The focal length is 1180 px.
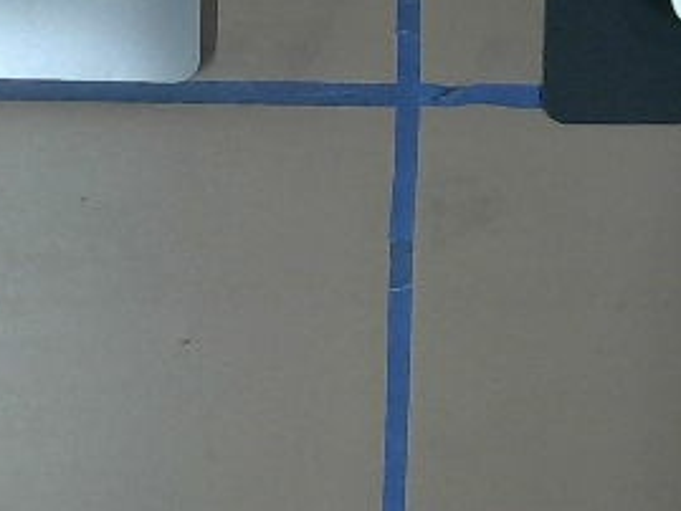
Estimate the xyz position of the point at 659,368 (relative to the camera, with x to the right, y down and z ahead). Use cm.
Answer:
(14.1, 5.0, 52.8)

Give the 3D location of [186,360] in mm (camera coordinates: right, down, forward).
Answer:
(-68, 46, 521)

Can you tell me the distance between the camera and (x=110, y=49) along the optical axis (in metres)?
0.482

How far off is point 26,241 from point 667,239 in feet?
0.910

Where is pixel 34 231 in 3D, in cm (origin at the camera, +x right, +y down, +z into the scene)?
(-13.2, -1.0, 50.7)

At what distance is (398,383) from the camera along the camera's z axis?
1.724 feet

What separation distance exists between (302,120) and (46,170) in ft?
0.365

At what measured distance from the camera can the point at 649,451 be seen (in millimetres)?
536

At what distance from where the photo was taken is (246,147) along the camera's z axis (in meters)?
0.501

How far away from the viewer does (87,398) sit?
20.61 inches

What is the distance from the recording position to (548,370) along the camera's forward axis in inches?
20.72

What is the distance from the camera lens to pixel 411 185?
507 millimetres

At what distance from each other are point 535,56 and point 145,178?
6.86 inches

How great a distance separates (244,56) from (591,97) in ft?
0.488

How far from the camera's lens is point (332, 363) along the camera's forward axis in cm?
52.3

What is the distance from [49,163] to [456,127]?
6.88 inches

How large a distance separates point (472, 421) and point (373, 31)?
17.8cm

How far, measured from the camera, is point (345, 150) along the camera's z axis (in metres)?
0.502
